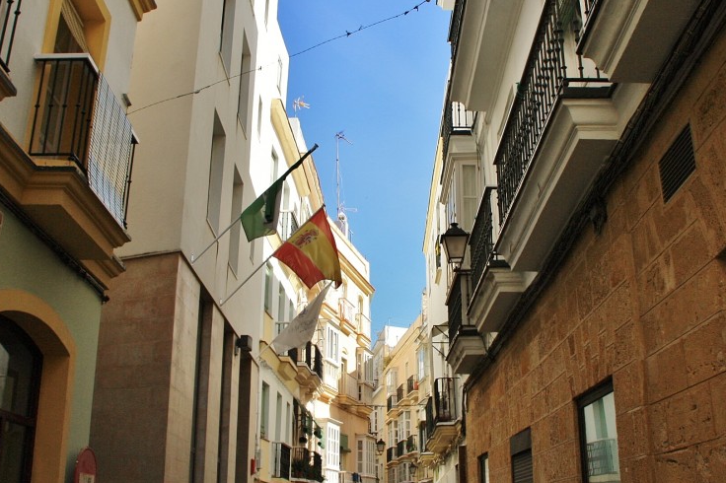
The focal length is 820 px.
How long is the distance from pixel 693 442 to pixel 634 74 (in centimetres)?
221

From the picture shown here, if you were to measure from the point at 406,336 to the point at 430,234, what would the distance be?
16.5 meters

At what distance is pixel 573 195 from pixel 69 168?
3.97m

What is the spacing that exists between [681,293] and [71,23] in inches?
231

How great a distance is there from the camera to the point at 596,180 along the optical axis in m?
6.39

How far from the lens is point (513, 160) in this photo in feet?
27.8

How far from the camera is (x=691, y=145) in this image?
4664mm

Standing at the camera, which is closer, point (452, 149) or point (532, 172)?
point (532, 172)

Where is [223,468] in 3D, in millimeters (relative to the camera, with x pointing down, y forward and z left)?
(3716, 13594, 2279)

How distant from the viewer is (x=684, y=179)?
4.81m

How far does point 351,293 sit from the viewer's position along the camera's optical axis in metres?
45.1

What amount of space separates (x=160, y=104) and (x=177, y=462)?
15.7 feet

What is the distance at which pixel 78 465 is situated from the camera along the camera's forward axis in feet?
24.0

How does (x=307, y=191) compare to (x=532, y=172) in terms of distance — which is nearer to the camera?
(x=532, y=172)

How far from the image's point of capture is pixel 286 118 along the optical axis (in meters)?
21.1

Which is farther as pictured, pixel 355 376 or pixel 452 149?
pixel 355 376

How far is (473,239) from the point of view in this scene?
1186 centimetres

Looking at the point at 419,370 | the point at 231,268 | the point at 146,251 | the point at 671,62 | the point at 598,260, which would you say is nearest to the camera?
the point at 671,62

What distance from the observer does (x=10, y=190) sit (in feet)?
19.5

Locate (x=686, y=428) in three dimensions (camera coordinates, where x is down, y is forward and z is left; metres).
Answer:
(1.10, 4.82, -1.90)

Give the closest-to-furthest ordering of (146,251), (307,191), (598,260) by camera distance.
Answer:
(598,260) → (146,251) → (307,191)

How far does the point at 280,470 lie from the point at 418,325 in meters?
21.3

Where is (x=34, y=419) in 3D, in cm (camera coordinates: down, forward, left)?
(151, 709, 280)
